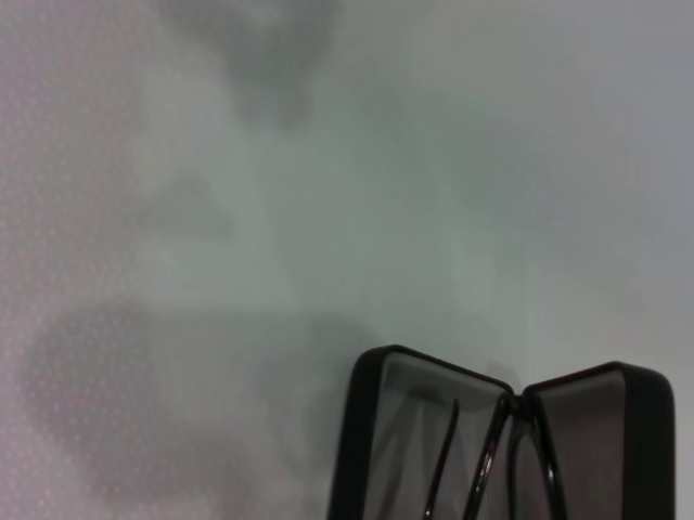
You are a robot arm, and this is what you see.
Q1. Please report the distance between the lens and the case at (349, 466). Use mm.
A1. 183

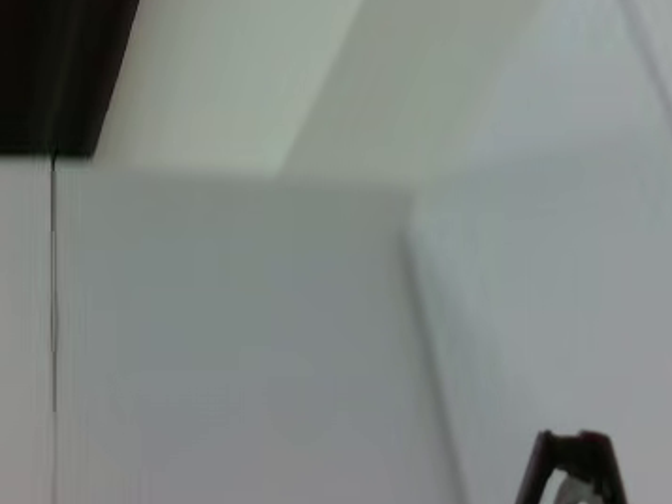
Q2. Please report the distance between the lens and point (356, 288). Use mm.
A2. 1029

